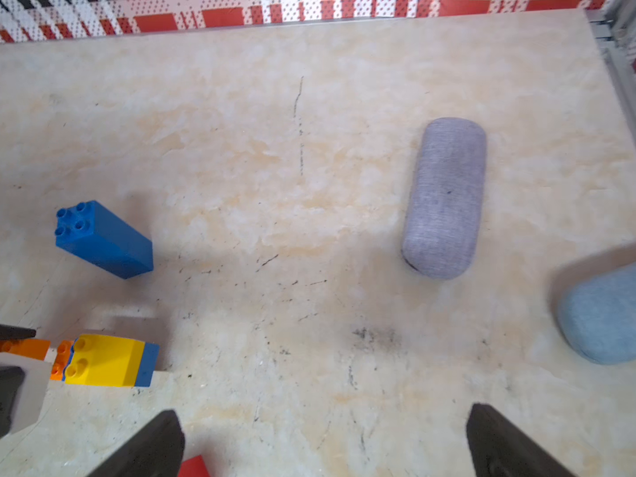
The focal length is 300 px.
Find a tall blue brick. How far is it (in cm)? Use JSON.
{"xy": [92, 232], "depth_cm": 24.3}
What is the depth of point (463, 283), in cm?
27.7
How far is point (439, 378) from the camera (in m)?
0.249
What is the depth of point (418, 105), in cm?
36.3
